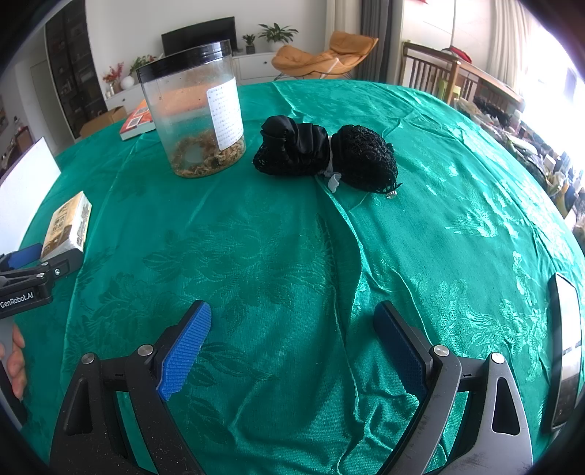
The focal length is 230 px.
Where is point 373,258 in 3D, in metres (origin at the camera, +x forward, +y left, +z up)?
(0.133, -0.052, -0.011)

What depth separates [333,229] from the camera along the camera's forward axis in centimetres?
14.4

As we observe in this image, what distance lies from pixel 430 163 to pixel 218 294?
241 millimetres

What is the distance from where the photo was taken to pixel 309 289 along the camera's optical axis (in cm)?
12.2

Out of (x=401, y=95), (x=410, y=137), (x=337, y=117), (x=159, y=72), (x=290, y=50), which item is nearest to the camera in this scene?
(x=159, y=72)

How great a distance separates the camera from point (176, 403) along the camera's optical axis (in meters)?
0.082

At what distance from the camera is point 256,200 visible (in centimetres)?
16.7

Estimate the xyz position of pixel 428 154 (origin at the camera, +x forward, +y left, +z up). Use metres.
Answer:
(0.215, -0.163, 0.103)

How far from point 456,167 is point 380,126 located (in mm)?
112

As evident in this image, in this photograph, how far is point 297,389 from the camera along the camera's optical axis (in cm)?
9.0

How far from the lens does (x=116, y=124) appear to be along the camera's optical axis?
35.1 cm

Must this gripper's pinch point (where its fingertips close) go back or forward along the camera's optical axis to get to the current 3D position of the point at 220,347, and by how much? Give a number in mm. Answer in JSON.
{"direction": "back", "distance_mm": 26}

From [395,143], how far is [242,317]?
239mm

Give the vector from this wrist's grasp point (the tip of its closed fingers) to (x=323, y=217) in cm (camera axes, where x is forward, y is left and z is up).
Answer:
(2.4, -2.2, 5.3)

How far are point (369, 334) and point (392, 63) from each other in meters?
2.513

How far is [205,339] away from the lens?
0.105 metres

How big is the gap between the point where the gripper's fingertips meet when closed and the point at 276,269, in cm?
2.2

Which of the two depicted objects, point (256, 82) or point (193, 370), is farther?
point (256, 82)

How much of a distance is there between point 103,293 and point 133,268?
0.107 ft

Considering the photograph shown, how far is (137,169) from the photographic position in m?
0.212

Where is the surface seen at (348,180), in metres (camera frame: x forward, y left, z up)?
(0.168, -0.046, 0.047)

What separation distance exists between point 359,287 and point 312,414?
0.233ft

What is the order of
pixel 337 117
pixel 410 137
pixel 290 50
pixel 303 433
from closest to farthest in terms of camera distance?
pixel 303 433
pixel 410 137
pixel 337 117
pixel 290 50

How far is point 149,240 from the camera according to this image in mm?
147

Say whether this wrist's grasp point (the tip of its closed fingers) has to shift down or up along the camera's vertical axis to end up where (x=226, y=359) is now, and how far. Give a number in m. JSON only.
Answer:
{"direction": "down", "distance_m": 0.023}

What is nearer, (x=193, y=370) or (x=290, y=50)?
(x=193, y=370)

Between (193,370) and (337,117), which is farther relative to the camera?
(337,117)
